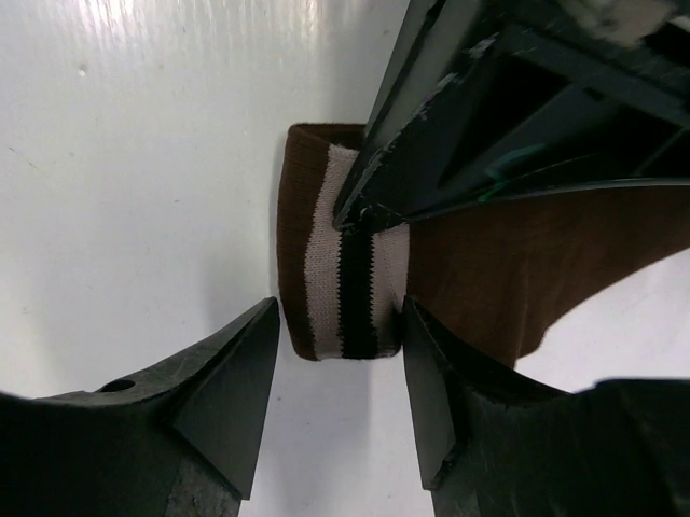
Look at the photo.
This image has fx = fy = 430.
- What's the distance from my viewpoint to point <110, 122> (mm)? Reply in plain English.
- The depth of point <110, 122> is 130 mm.
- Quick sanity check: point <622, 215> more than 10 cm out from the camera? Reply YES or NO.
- YES
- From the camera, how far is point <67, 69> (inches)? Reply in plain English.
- Measured from the camera, point <67, 69> is 4.9 in away.
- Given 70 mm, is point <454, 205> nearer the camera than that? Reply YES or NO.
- NO
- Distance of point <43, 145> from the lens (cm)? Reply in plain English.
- From the lens, point <43, 145> is about 12.8 cm away.
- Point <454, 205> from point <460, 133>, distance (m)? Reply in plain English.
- The 3D distance between point <454, 205> and point <460, 133> comes to 0.027 m.
